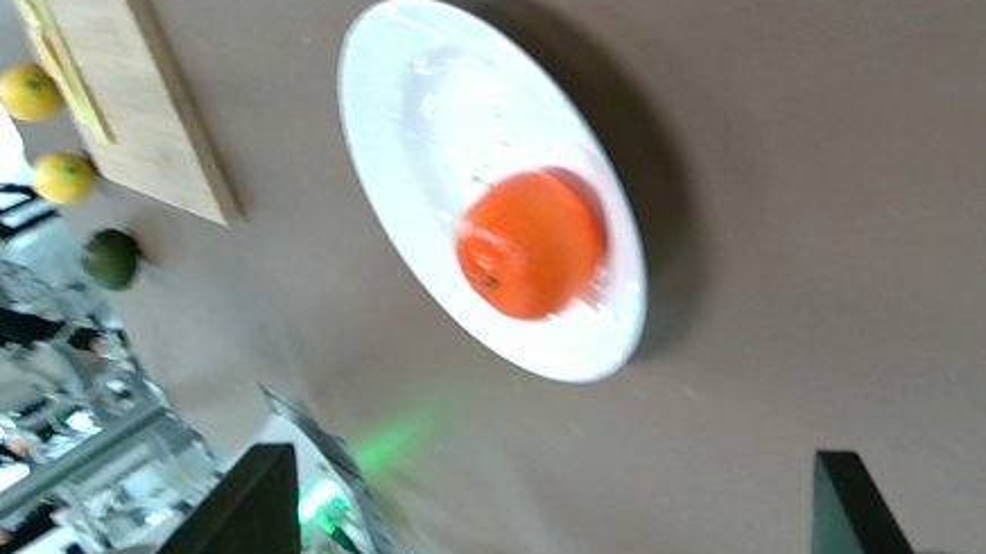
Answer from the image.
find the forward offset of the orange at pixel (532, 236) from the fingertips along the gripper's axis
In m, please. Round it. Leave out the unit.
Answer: 0.25
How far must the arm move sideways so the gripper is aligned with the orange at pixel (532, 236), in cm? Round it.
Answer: 3 to the left
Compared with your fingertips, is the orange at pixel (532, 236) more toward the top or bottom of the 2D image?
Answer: top
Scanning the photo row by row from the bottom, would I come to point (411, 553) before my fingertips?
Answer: yes
